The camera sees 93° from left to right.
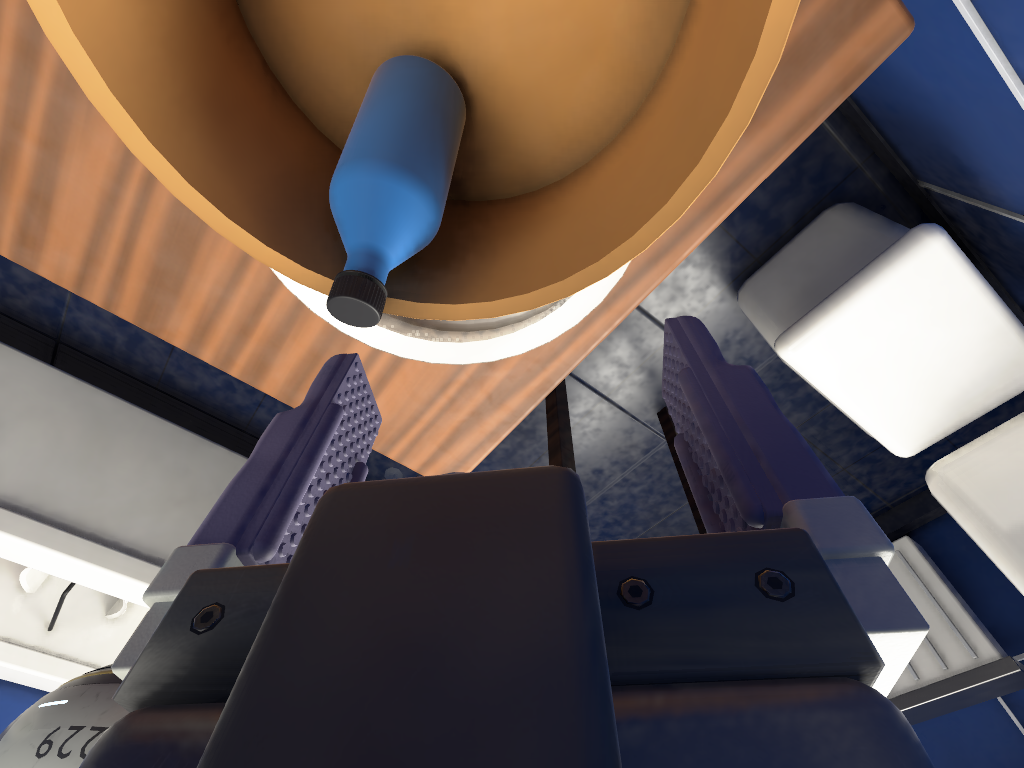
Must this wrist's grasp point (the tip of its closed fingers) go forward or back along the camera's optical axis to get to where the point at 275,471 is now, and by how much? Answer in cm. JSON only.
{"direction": "back", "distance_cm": 4.8}

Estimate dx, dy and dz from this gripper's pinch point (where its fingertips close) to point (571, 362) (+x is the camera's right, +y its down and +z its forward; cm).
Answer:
(7.1, -2.2, 42.6)

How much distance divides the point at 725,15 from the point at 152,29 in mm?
299

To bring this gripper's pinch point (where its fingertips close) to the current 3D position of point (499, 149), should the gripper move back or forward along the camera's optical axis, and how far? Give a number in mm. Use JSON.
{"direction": "forward", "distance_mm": 229}

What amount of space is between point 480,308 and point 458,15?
0.20 m

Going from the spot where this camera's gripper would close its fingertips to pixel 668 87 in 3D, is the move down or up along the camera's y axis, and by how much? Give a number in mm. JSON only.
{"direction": "up", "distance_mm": 190}

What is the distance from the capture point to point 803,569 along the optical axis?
0.06m

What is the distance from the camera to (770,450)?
0.10 m

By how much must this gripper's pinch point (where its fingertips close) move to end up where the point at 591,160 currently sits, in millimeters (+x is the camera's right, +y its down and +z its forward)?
(63, -173, 228)

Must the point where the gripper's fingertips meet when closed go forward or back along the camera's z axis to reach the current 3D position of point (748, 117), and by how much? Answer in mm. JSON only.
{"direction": "forward", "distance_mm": 60}

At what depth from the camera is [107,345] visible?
1.54 metres

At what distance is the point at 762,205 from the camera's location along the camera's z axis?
1.25 meters

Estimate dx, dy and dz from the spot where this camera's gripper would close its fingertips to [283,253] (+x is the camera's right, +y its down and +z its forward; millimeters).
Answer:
(-136, -74, 132)

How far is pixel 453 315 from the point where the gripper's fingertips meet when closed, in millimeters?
159

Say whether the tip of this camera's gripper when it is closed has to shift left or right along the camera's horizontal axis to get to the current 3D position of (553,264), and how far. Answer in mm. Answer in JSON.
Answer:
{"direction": "right", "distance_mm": 26}

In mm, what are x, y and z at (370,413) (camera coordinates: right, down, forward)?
(-46, 10, 158)

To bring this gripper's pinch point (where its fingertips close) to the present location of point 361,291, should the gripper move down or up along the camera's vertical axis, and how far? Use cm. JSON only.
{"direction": "up", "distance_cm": 4.6}

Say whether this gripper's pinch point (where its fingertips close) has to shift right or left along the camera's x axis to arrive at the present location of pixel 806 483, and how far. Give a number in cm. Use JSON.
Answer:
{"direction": "right", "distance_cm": 5.2}

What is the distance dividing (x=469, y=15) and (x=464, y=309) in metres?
0.20

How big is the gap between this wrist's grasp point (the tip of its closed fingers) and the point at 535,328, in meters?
0.33
